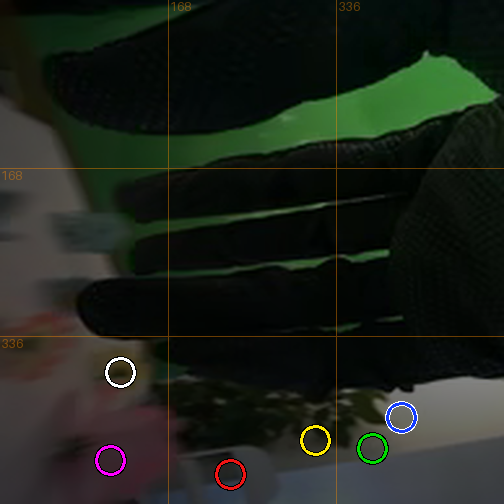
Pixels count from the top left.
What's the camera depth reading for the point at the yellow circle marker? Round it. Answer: The depth is 255 centimeters.
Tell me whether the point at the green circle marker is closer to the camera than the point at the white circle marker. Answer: no
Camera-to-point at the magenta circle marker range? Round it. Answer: About 17 centimeters from the camera.
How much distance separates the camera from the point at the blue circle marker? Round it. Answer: Estimated at 272 centimeters.
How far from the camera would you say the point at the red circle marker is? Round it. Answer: About 224 centimeters.
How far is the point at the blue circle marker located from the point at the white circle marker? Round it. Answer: I'd say 297 centimeters.
